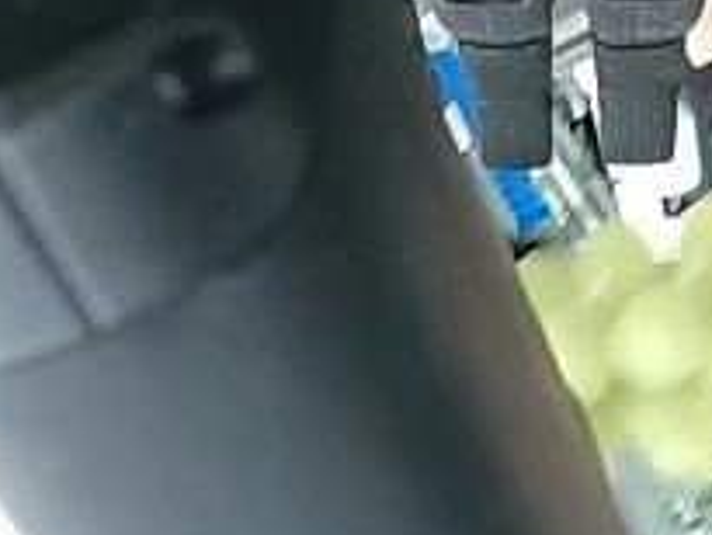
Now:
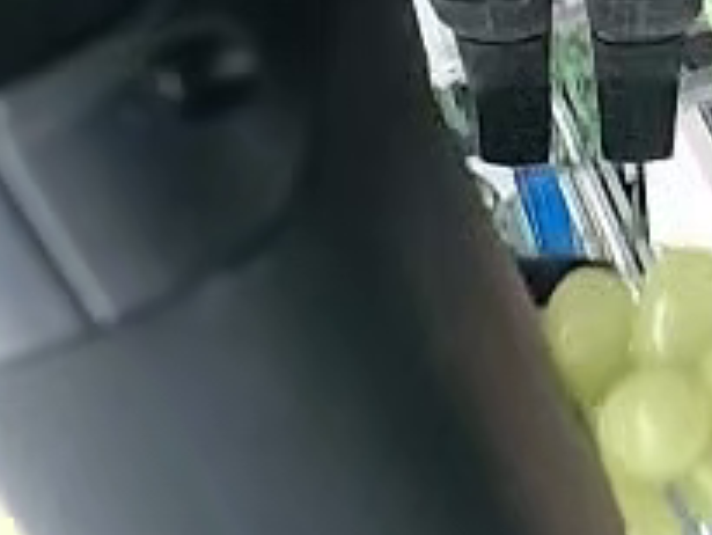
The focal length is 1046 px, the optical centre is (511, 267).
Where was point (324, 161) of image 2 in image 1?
on the gripper
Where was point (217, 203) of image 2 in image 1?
on the gripper
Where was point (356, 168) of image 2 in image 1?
on the gripper
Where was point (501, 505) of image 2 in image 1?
on the gripper
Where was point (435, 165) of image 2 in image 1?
on the gripper
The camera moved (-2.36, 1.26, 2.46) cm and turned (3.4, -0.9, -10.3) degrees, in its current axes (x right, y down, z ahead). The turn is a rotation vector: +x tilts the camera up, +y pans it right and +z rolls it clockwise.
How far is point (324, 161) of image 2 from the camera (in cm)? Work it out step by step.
Match in image 1: it moves with the camera, so can't triangulate
Estimated depth ≈ 5.5 cm
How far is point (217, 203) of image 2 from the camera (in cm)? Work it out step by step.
Match in image 1: it moves with the camera, so can't triangulate
Estimated depth ≈ 5.2 cm
